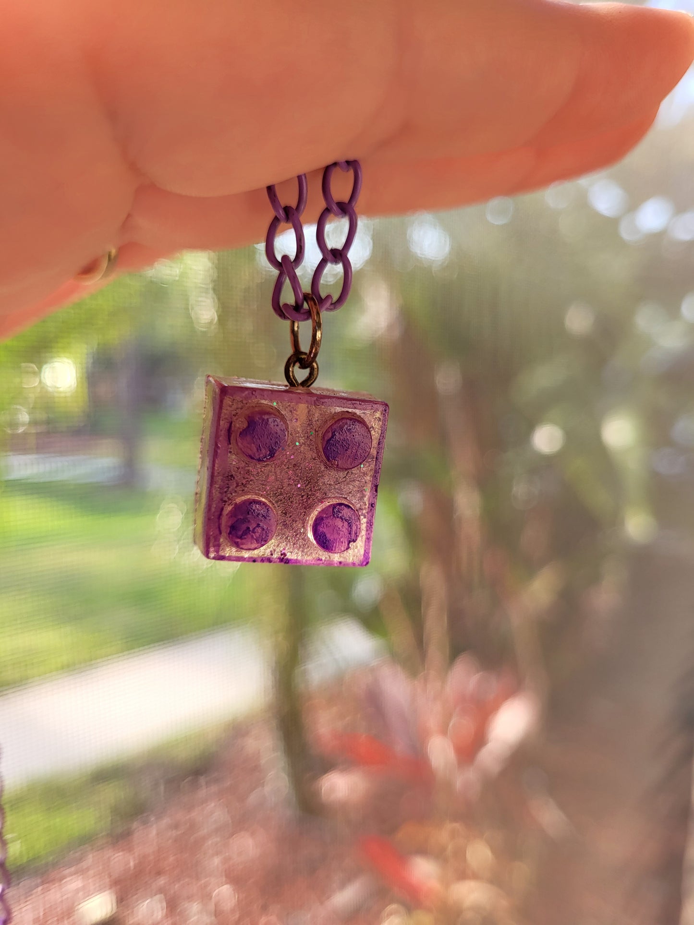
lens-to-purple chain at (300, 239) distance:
3 in.
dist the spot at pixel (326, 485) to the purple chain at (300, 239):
1 in.
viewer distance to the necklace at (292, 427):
3 in.
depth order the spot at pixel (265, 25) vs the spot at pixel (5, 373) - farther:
The spot at pixel (5, 373).
